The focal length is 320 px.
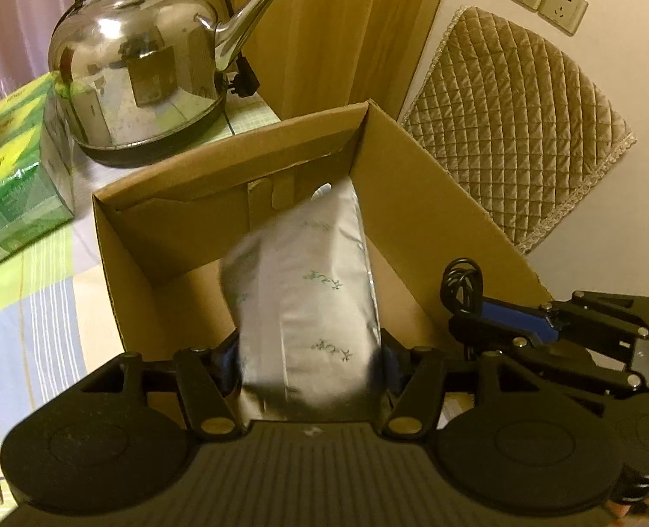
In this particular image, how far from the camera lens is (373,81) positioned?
0.649 metres

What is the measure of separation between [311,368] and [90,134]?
0.361 meters

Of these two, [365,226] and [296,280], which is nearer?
[296,280]

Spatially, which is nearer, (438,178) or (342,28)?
(438,178)

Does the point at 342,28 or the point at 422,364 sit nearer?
the point at 422,364

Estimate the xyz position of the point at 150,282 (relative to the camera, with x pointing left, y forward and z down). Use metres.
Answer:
(0.149, 0.245, 0.017)

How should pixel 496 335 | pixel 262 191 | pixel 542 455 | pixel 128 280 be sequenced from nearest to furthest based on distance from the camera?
pixel 542 455 < pixel 496 335 < pixel 128 280 < pixel 262 191

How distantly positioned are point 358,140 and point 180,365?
22.3 centimetres

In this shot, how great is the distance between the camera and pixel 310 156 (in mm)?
230

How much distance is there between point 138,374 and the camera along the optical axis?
75 mm

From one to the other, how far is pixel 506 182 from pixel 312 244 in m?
0.562

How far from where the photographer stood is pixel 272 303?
4.66 inches

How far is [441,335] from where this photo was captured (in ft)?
0.910

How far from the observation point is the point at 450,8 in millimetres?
494

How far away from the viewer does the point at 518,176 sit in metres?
0.506

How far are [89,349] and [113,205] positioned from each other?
0.149 meters

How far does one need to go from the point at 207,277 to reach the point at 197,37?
9.87 inches

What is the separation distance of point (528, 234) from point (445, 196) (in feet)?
1.443

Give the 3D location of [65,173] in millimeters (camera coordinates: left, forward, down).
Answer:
(293, 263, -101)

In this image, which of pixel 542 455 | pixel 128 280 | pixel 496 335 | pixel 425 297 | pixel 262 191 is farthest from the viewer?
pixel 425 297

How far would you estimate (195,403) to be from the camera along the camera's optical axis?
0.221ft

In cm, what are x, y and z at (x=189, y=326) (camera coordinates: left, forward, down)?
(11.2, 24.6, 5.3)

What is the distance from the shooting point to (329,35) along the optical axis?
18.91 inches
